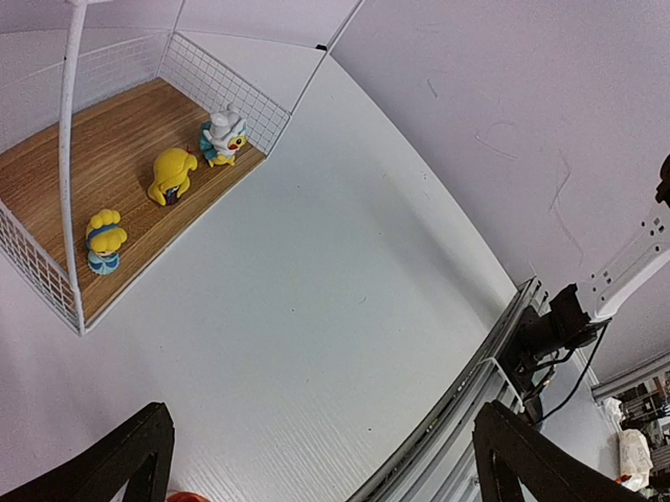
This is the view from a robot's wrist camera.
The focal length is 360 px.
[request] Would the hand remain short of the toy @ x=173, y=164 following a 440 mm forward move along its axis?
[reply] No
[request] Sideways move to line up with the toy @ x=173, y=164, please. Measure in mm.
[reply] left 129
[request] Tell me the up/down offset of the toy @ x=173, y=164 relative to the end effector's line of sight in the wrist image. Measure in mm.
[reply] up 30
